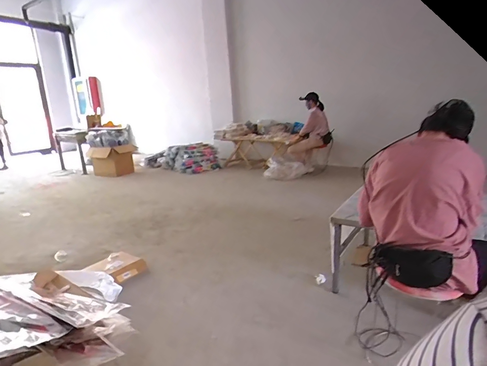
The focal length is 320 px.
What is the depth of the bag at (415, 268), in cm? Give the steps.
Endpoints: (368, 260), (452, 272)
Actual span ≈ 28.4 cm
Apparent span = √((452 − 368)² + (272 − 260)²) = 85 px
Distance from the camera = focal length × actual span / apparent span = 320 × 28.4 / 85 = 106.9 cm
